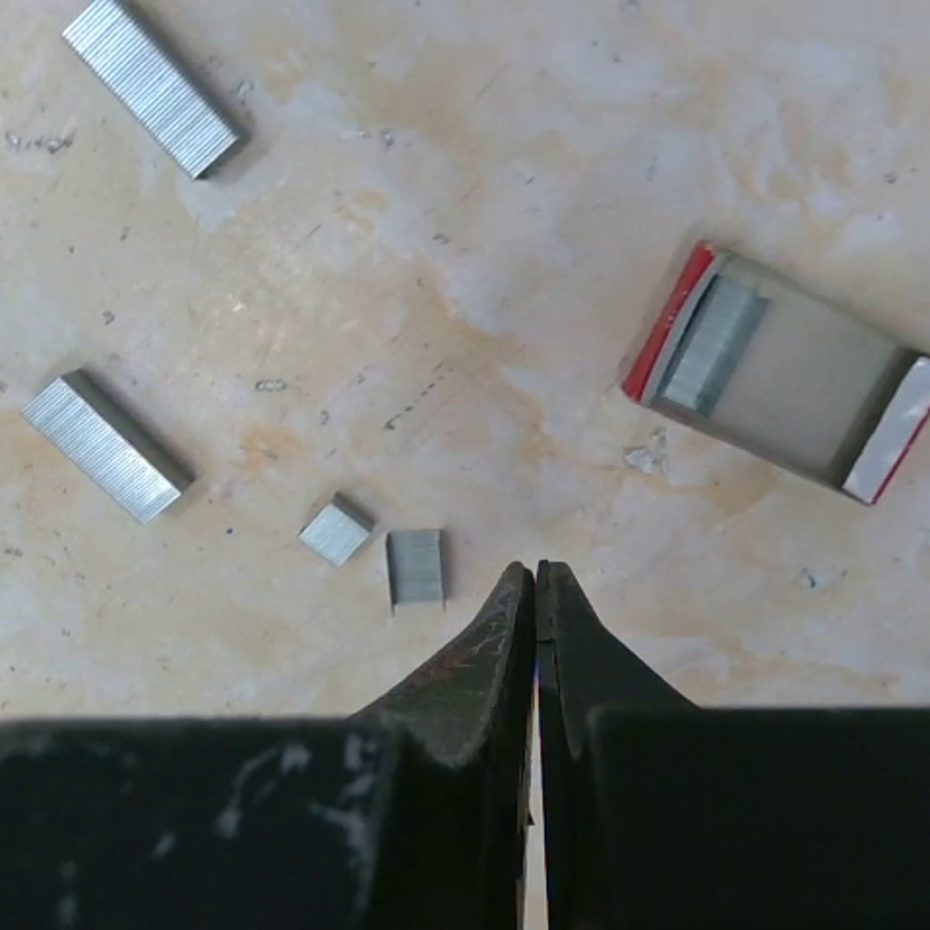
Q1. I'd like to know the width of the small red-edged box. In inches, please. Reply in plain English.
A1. Width-wise, the small red-edged box comes in at 1.5 in.

